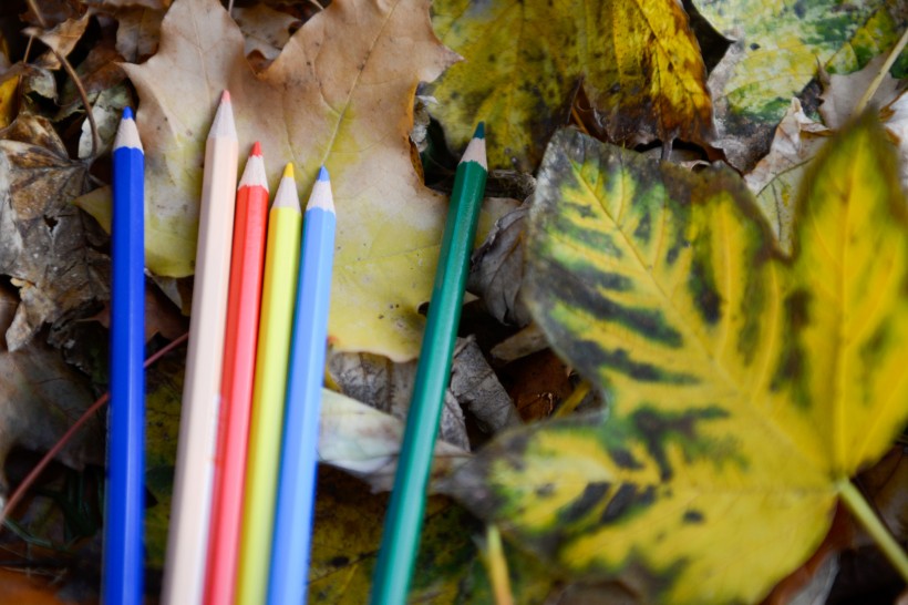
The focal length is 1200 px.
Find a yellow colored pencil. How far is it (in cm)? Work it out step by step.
Pixel: (269, 390)
Edge pixels: (249, 603), (289, 164)
Apparent span = sqrt((289 - 249)^2 + (603 - 164)^2) = 441 px
Real span ≈ 10.2 cm
Distance = focal length * real span / apparent span = 1200 * 10.2 / 441 = 27.8 cm
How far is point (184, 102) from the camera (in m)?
0.298
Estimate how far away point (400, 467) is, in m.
0.274
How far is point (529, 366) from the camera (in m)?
0.302
